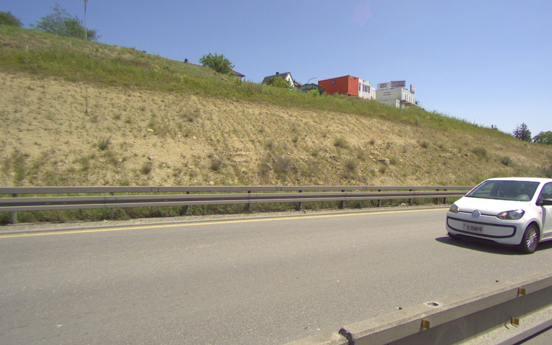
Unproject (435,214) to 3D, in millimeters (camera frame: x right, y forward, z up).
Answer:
(5615, 10888, -1431)

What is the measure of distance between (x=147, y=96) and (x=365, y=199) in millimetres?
13746

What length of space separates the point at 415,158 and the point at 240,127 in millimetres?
13776

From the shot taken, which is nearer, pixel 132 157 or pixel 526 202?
pixel 526 202

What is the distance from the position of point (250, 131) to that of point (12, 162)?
36.4 feet

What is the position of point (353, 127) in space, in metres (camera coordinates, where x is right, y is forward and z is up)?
(6.28, 25.42, 3.52)

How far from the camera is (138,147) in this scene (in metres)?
14.5

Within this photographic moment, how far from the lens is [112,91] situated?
17.9m

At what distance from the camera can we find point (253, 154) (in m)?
16.9

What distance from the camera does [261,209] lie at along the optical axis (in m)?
10.5

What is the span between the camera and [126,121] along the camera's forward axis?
15991mm

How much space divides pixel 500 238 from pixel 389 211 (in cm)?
465

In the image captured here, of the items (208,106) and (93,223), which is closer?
(93,223)

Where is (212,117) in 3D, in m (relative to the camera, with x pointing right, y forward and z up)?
(-3.77, 18.91, 3.12)

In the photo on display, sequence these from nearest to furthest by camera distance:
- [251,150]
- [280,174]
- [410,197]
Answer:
[410,197] < [280,174] < [251,150]

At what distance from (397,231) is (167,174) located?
9611 millimetres

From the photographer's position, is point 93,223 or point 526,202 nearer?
point 526,202

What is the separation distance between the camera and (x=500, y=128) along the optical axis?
41906mm

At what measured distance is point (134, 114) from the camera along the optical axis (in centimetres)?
1668

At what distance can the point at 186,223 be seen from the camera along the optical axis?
26.9ft

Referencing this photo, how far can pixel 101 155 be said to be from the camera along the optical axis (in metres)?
13.2

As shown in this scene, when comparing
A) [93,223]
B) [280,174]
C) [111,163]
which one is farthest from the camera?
[280,174]

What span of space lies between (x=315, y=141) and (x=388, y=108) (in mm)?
15344
